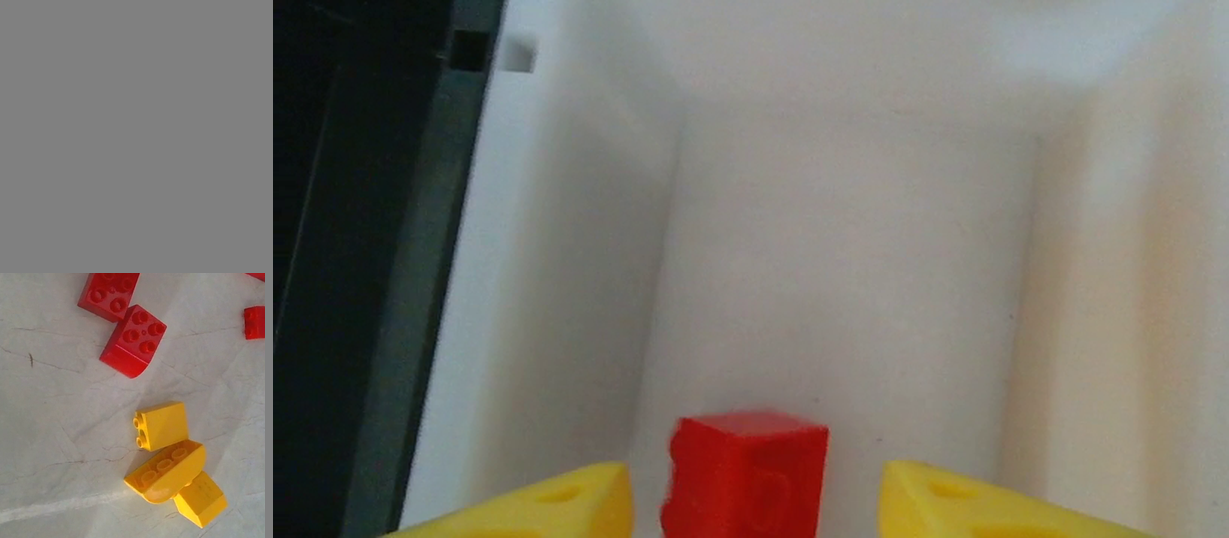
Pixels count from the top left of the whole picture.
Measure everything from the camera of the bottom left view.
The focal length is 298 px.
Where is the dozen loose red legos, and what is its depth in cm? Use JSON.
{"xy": [112, 283], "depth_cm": 21.2}
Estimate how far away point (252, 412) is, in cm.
30.4
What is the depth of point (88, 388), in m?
0.225
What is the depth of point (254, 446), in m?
0.306
